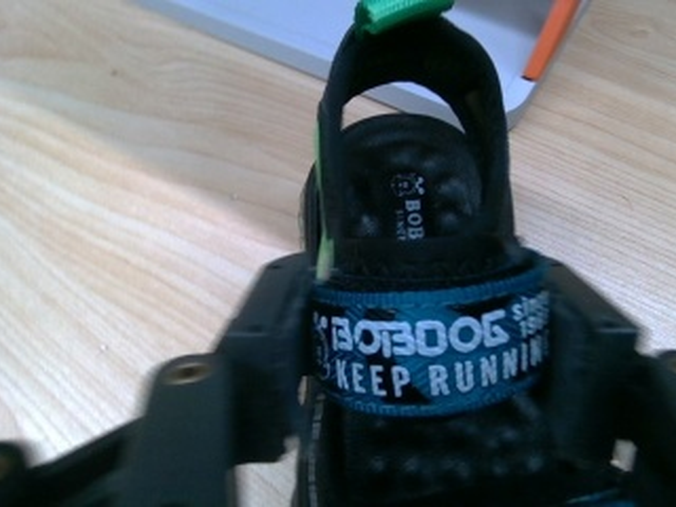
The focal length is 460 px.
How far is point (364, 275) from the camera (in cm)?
8.3
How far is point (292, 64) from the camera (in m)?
0.222
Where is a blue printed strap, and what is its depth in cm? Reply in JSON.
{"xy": [429, 353], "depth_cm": 7.3}
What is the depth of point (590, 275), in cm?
16.9
